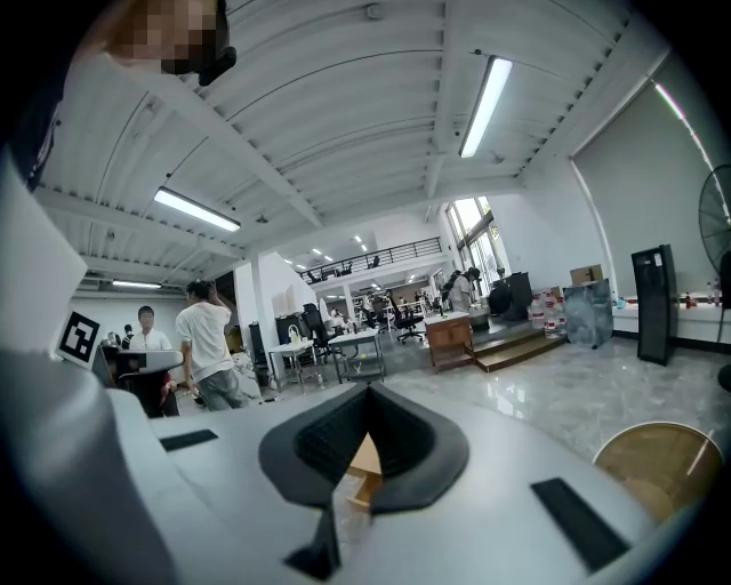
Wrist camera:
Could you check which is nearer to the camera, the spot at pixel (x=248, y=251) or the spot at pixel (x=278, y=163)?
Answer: the spot at pixel (x=278, y=163)
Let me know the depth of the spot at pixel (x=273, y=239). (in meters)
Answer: 3.08 m
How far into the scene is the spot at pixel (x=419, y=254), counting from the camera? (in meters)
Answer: 5.58 m
